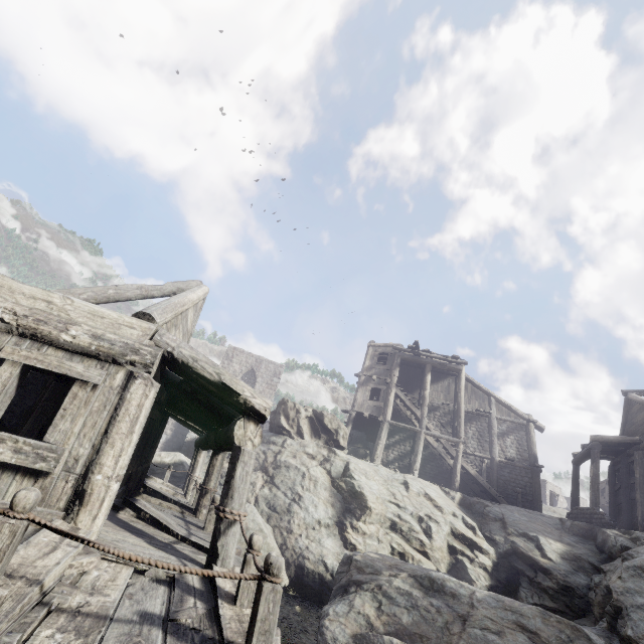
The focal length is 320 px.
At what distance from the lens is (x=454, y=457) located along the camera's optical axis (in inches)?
780

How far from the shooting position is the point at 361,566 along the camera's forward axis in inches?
320

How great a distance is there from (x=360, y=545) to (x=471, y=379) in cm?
1588

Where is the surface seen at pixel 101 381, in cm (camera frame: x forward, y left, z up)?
(491, 337, -91)

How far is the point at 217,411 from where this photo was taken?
6.97 meters

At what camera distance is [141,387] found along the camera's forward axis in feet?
16.7

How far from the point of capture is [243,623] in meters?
3.37

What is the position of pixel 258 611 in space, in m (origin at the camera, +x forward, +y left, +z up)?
(2.87, 0.57, -2.58)

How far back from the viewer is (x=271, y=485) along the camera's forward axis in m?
14.9

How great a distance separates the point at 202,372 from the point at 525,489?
2304 cm

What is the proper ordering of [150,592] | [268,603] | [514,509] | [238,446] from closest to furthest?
1. [268,603]
2. [150,592]
3. [238,446]
4. [514,509]

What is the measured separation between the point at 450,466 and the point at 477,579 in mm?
8738

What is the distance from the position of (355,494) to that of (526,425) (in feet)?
50.1

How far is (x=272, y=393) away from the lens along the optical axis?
104 ft

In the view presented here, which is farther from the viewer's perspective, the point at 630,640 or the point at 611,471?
the point at 611,471

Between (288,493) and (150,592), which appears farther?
(288,493)

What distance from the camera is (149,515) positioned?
253 inches

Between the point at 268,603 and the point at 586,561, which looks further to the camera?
the point at 586,561

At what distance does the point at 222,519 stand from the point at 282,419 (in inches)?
504

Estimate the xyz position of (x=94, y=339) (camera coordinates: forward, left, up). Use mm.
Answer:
(5109, 3616, -279)

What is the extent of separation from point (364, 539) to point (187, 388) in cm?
1029

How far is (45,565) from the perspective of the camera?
318 cm

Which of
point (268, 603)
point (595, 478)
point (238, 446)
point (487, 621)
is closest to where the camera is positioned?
point (268, 603)
